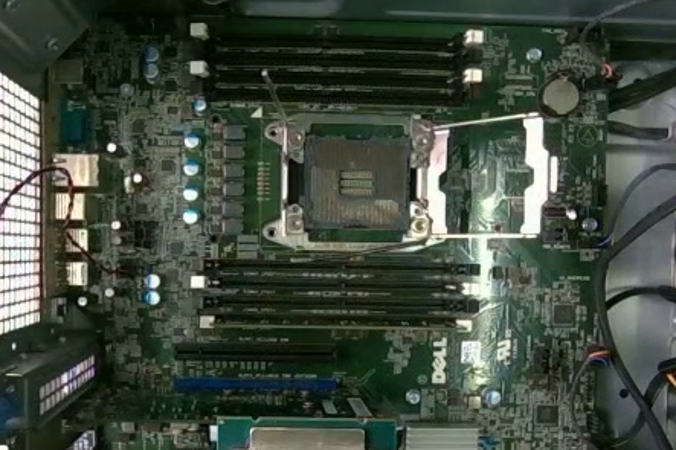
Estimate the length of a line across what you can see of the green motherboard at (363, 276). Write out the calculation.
Real span ≈ 29.8 cm
Edge pixels: (62, 265), (589, 285)
Span in pixels = √((589 - 62)² + (285 - 265)²) = 527 px
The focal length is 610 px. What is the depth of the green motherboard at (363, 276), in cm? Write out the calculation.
Distance from the camera = focal length × real span / span in pixels = 610 × 29.8 / 527 = 34.5 cm
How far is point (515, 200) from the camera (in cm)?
34.4
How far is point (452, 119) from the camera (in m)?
0.342
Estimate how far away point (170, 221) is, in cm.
34.2
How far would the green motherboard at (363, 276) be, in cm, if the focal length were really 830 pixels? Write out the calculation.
Distance from the camera = focal length × real span / span in pixels = 830 × 29.8 / 527 = 46.9 cm
